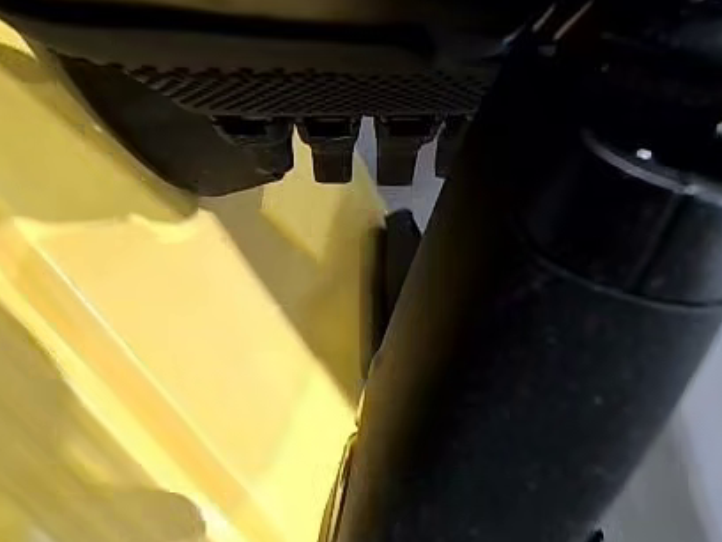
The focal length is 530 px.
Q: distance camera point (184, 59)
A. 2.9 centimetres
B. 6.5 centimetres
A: B. 6.5 centimetres
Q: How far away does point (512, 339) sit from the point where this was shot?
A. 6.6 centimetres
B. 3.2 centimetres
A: A. 6.6 centimetres
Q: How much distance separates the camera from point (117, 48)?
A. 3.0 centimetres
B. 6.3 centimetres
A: B. 6.3 centimetres
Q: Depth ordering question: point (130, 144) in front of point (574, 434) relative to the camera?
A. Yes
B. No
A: B. No
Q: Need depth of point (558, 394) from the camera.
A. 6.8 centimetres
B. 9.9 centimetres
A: A. 6.8 centimetres
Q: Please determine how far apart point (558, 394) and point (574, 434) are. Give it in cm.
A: 0.7 centimetres
